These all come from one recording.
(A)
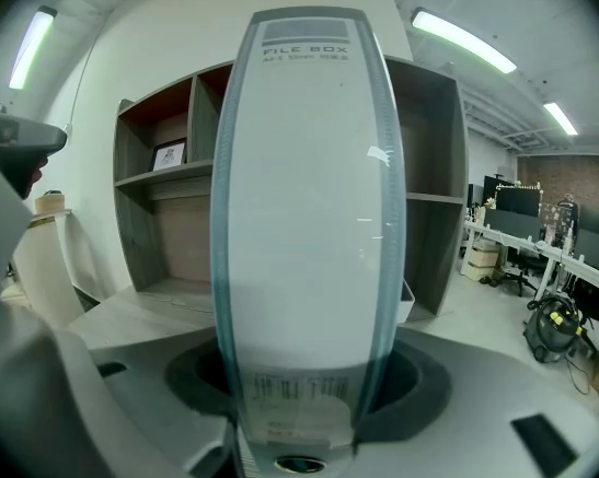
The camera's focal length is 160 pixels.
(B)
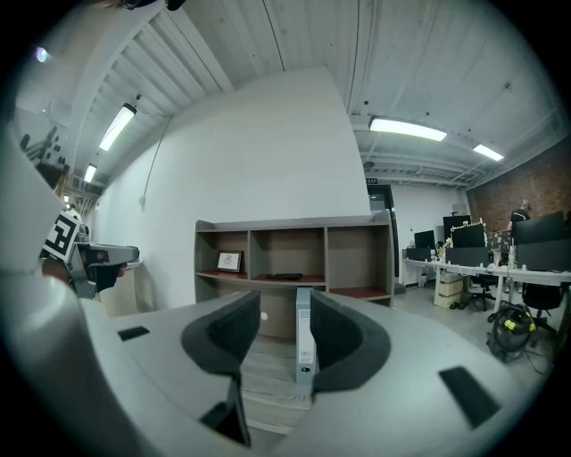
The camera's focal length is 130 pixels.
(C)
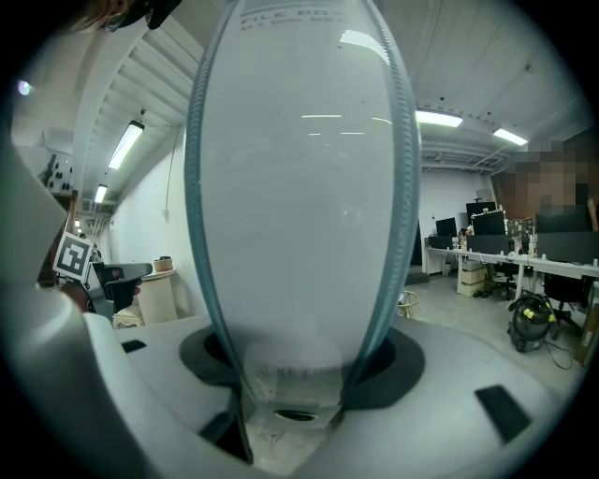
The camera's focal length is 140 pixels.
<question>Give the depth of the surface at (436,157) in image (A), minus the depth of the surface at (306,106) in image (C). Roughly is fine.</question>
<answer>27 centimetres</answer>
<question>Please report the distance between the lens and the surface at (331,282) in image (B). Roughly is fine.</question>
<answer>56 centimetres</answer>
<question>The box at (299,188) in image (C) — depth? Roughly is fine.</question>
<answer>5 centimetres</answer>
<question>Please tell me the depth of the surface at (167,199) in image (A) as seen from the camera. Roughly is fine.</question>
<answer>44 centimetres</answer>
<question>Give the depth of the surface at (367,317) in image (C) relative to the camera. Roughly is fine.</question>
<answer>6 centimetres</answer>
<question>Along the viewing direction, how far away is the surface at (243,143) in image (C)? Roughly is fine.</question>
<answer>4 centimetres</answer>
